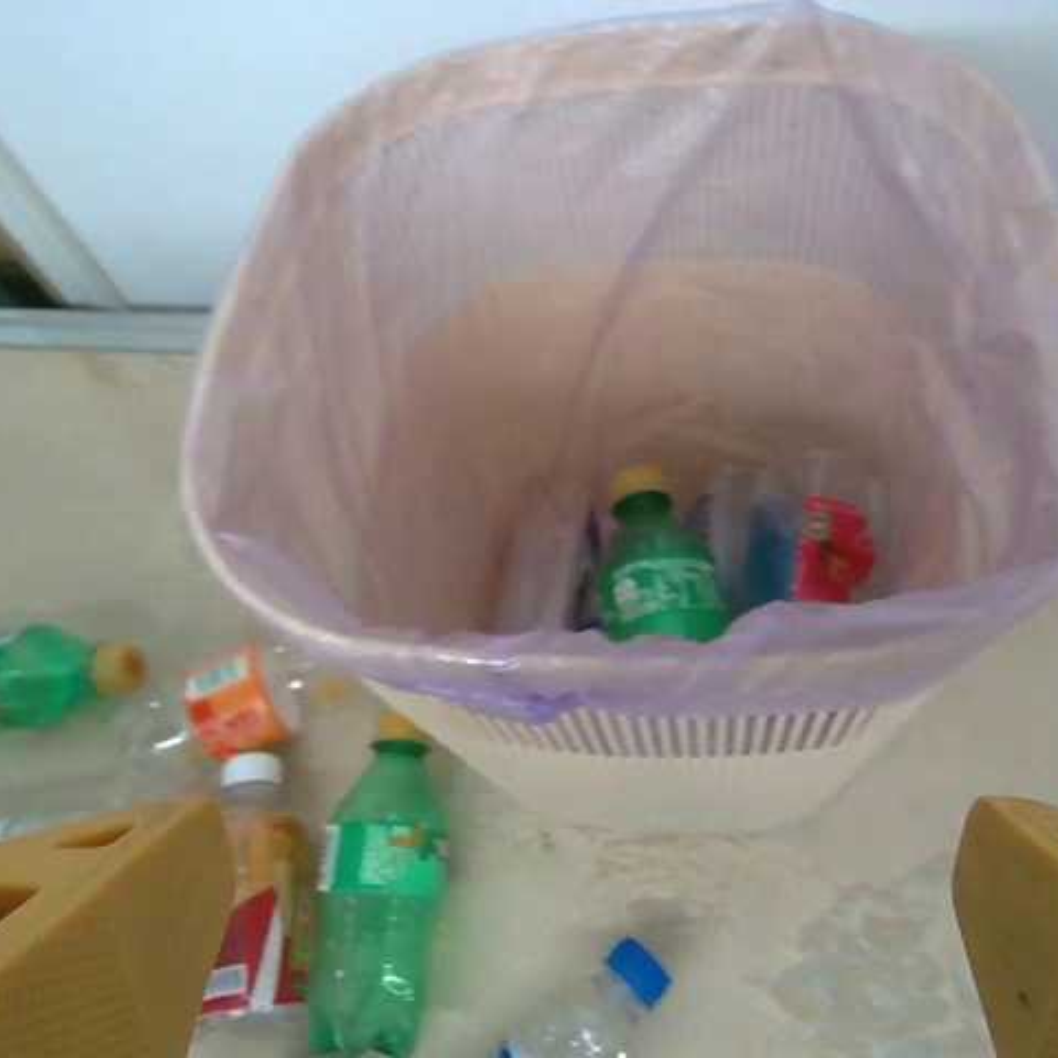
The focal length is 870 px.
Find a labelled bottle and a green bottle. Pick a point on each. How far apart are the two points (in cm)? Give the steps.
Labelled bottle: pixel (386, 836), depth ≈ 41.8 cm
Green bottle: pixel (25, 677), depth ≈ 49.4 cm
Offset in the image plane ≈ 23.4 cm
Depth offset = 49.4 − 41.8 = 7.6 cm
Straight-line distance = √(offset in the image plane² + depth offset²) = √(23.4² + 7.6²) = 24.6 cm
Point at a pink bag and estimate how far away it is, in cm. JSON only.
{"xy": [695, 243], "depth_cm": 38.0}
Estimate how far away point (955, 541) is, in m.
0.29
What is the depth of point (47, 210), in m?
0.73
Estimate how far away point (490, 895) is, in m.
0.45
